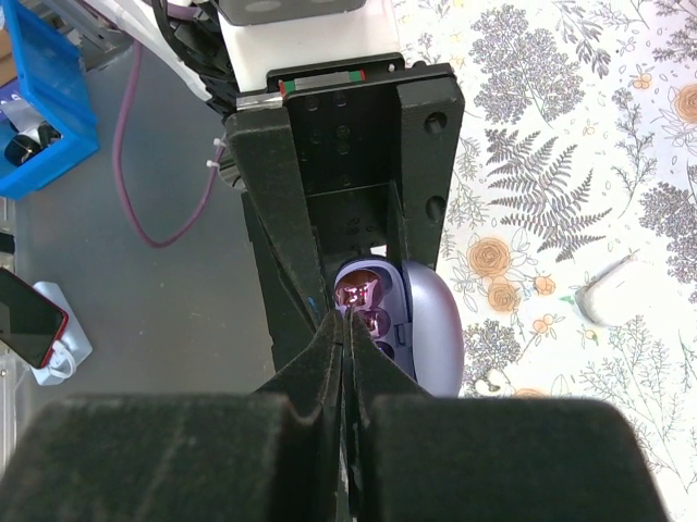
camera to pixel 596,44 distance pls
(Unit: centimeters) 43.3 centimeters.
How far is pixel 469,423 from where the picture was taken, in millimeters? 33 millimeters.
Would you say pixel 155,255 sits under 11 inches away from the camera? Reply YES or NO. NO.
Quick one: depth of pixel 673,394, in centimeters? 35.7 centimeters.
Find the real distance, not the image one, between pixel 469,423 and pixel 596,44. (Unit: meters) 0.526 meters.
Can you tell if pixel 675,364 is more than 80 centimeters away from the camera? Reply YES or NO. NO.
